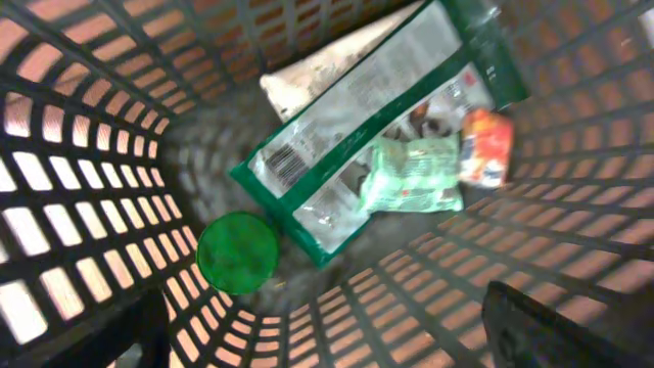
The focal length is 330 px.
From the camera's view, to catch the round green lid before it topples sideways into the pale green pouch, put the support on its left or right side?
=> right
Which direction, right or left, do you sweep the long green-edged packet near x=378, y=123 to get it farther from the gripper, as the camera sees it?
=> right
Sweeping your eyes across this photo in one direction, from which side, left or right, should you start so that the round green lid is seen before the long green-edged packet near x=378, y=123?
=> left
